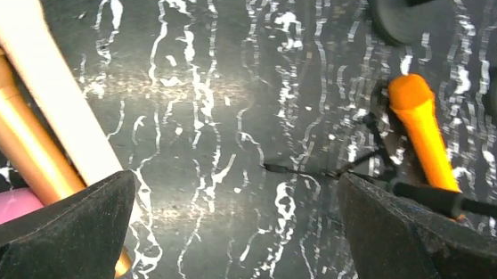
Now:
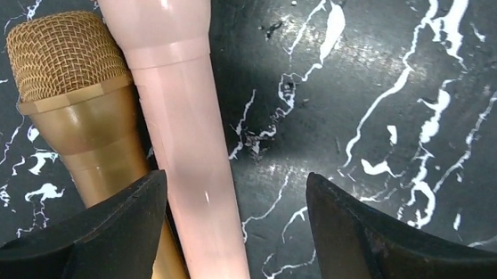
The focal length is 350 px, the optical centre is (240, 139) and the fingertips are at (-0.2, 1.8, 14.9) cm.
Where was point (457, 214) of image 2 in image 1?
[225, 96]
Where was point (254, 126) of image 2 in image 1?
[92, 75]
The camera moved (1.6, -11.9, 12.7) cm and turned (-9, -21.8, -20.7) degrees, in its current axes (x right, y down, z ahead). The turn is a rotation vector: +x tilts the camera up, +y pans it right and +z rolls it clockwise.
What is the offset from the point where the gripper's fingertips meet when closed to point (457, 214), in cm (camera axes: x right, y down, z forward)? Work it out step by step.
Match in image 1: (225, 96)
Lens distortion: small
Corrected for the turn = (225, 96) rotated by (9, 21.8, 20.7) degrees = (391, 57)
Shift in y = 57 − 214 = -157 px
Pixels from centre = 57 − 139 = -82 px
Depth = (focal length × move down − pixels from centre × move ahead) / shift = (350 × (-11.9) − (-82) × 12.7) / (-157) = (-4165 − (-1041.4)) / (-157) = -3123.6 / (-157) = 19.9 cm
Right of the camera ≈ 12.5 cm
Down from the camera ≈ 4.3 cm
From the fingertips = (right, down, depth) − fingertips = (12.5, 4.3, 19.9) − (-0.2, 1.8, 14.9) = (12.7, 2.5, 5.0) cm
Between the fingers? no
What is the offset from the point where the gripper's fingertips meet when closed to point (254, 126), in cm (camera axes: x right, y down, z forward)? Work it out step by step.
Match in image 1: (92, 75)
Lens distortion: small
Corrected for the turn = (92, 75) rotated by (9, 21.8, 20.7) degrees = (268, -1)
Shift in y = -1 − 126 = -127 px
Pixels from centre = -1 − 139 = -140 px
Depth = (focal length × move down − pixels from centre × move ahead) / shift = (350 × (-11.9) − (-140) × 12.7) / (-127) = (-4165 − (-1778)) / (-127) = -2387 / (-127) = 18.8 cm
Right of the camera = (x − centre x) × depth / focal length = (254 − 240) × 18.8 / 350 = 0.8 cm
Down from the camera = (y − centre y) × depth / focal length = (126 − 139) × 18.8 / 350 = -0.7 cm
From the fingertips = (right, down, depth) − fingertips = (0.8, -0.7, 18.8) − (-0.2, 1.8, 14.9) = (1.0, -2.5, 3.9) cm
Between the fingers? no
